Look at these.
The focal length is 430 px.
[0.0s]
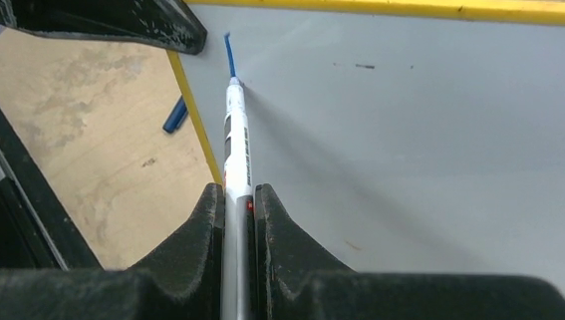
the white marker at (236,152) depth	160 millimeters
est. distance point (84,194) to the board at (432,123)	349 millimeters
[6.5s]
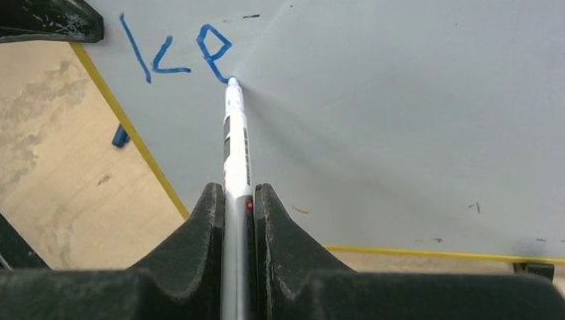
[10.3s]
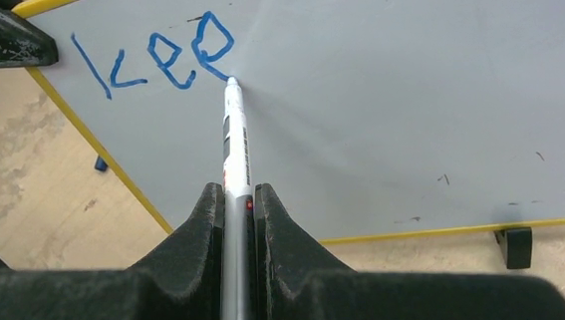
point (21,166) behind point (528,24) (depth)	287 millimeters
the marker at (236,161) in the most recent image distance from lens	155 millimeters
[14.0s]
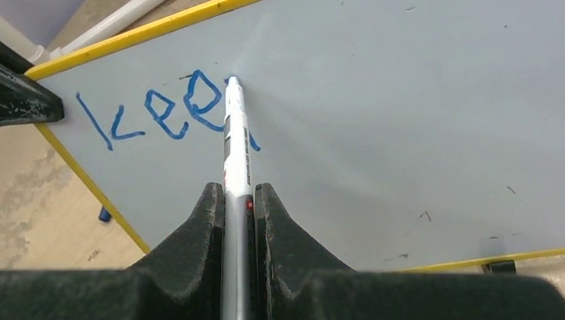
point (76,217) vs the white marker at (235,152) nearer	the white marker at (235,152)
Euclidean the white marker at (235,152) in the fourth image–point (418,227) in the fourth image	145 millimeters
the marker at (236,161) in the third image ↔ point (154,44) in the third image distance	71 millimeters
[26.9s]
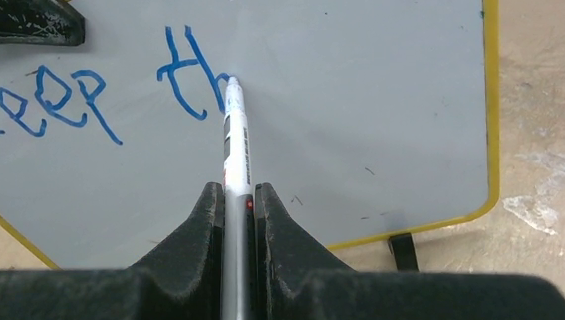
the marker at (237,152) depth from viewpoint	161 millimeters
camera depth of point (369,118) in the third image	208 millimeters
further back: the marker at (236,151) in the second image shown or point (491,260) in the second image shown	point (491,260) in the second image shown
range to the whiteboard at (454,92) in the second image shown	180 millimeters
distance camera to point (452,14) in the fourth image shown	174 millimeters
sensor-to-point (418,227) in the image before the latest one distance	260 millimeters
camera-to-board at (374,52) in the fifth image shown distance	198 millimeters
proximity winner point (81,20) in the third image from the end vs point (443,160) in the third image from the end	point (81,20) in the third image from the end
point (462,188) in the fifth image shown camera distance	255 millimeters
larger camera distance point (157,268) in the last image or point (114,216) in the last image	point (114,216) in the last image
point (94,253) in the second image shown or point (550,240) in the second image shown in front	point (550,240) in the second image shown
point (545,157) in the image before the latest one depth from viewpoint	219 millimeters
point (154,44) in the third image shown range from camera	185 millimeters
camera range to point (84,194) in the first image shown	410 millimeters
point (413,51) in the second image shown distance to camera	169 millimeters
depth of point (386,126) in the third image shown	212 millimeters
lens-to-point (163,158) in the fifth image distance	233 millimeters
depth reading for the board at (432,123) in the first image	175 millimeters
